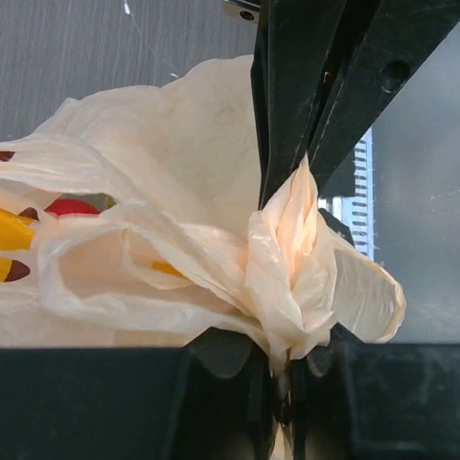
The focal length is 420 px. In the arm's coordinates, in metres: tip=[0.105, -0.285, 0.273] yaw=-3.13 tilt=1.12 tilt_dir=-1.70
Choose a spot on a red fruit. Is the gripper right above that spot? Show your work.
Red fruit: at (72, 206)
Where the gripper would land: (205, 311)
Gap right in the image ≈ -0.069 m
Gap up in the image ≈ 0.021 m
Image right, in the arm's axes = (cos(yaw), sin(yaw)) = (cos(-3.13), sin(-3.13)) = (-1.000, -0.012)
Image up, in the arm's axes = (-sin(yaw), cos(yaw)) = (0.012, -1.000)
Move = gap right · image right + gap up · image up = -0.069 · (-1.000, -0.012) + 0.021 · (0.012, -1.000) = (0.069, -0.020) m
Target = tip + move = (0.105, -0.285) + (0.069, -0.020) = (0.174, -0.305) m
Distance to move = √(0.069² + (-0.020)²) = 0.072 m
Lined up (within 0.02 m)? 0.072 ≥ 0.02, so no
